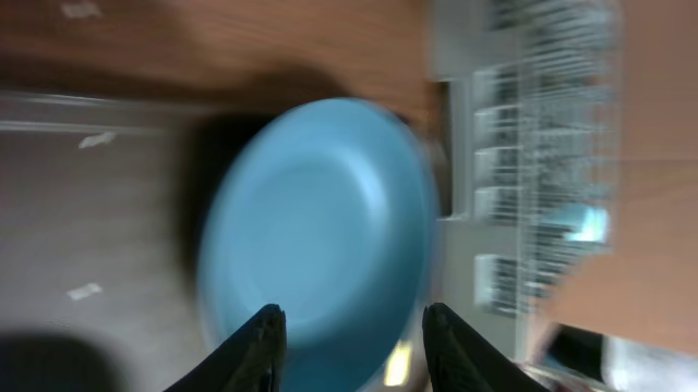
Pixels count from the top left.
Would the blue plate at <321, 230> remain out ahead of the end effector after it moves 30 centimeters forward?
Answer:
no
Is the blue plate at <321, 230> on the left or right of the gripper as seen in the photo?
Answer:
left
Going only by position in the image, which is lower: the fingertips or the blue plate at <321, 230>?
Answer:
the fingertips
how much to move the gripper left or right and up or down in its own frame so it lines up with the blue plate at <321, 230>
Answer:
left: 2.3 centimeters, down: 7.2 centimeters
